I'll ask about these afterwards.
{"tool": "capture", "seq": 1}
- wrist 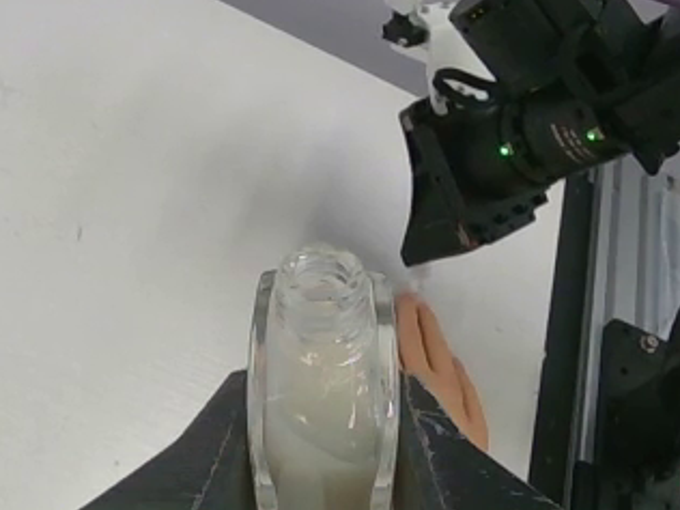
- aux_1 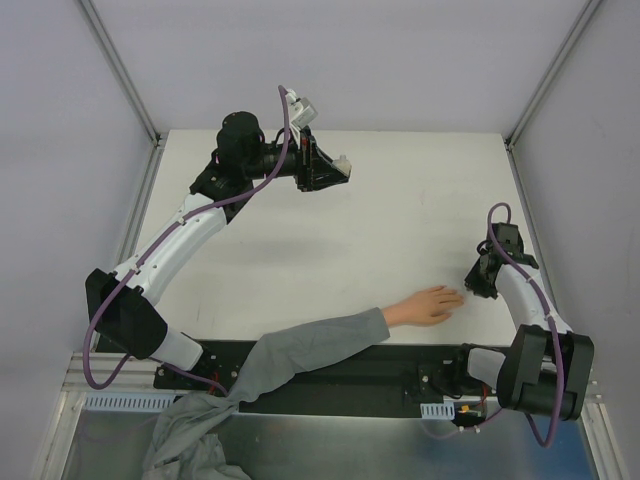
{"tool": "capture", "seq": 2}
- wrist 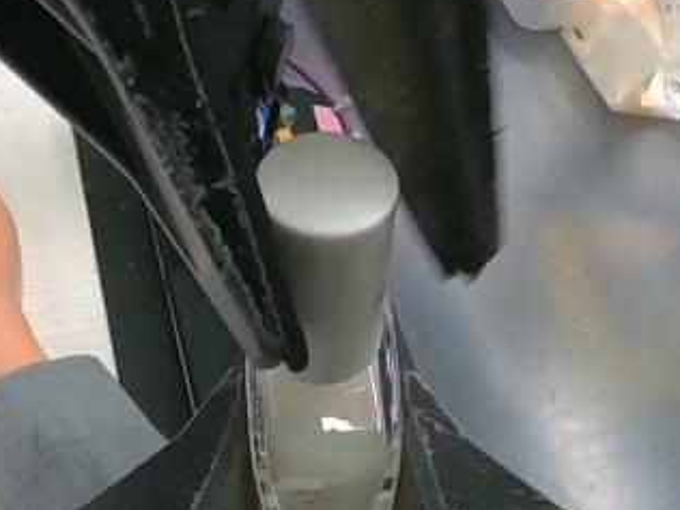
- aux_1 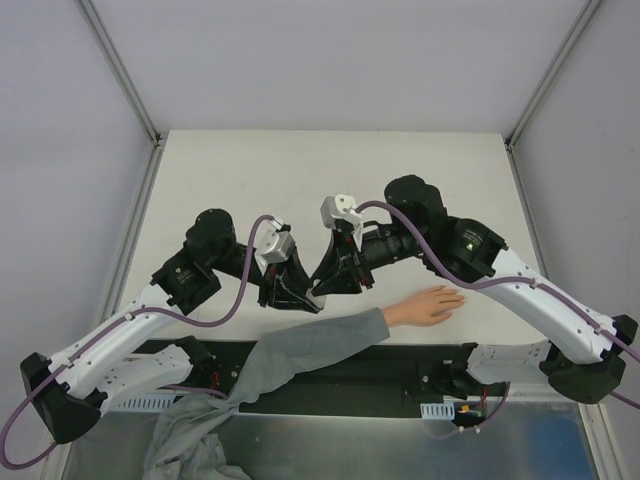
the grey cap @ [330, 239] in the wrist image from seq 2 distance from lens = 9 cm
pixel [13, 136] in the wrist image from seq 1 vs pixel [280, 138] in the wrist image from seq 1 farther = pixel [280, 138] in the wrist image from seq 1
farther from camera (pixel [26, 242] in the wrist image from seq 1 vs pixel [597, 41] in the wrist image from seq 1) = pixel [26, 242] in the wrist image from seq 1
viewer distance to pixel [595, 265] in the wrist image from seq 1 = 72 cm
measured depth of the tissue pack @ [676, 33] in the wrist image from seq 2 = 64 cm
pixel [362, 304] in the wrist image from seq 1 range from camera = 12 cm
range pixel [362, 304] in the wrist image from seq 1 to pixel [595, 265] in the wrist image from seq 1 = 63 cm
